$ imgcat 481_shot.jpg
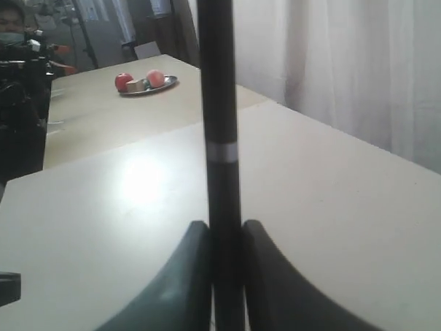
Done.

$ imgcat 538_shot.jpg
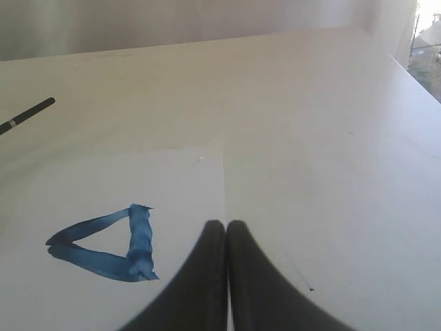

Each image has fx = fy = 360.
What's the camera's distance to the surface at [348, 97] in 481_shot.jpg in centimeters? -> It's roughly 92.6cm from the lens.
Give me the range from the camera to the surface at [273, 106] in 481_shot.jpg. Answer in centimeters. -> About 112.1cm from the camera.
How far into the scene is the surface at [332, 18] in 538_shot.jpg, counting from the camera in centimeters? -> It's 73.9cm away.
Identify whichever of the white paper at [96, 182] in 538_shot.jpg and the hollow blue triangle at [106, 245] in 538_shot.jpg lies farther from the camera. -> The white paper, it's more distant.
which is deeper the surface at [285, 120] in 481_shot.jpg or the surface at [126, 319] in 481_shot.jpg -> Probably the surface at [285, 120] in 481_shot.jpg.
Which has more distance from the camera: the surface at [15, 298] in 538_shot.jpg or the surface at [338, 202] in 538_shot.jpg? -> The surface at [338, 202] in 538_shot.jpg is deeper.
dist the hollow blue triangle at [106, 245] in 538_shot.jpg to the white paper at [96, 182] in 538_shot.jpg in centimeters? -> Roughly 9.2cm.
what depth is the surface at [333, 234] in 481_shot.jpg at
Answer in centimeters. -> 54.3cm, roughly.
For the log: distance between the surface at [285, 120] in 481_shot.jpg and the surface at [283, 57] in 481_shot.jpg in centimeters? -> Roughly 28.9cm.
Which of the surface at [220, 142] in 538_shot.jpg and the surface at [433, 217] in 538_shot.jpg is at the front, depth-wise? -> The surface at [433, 217] in 538_shot.jpg.
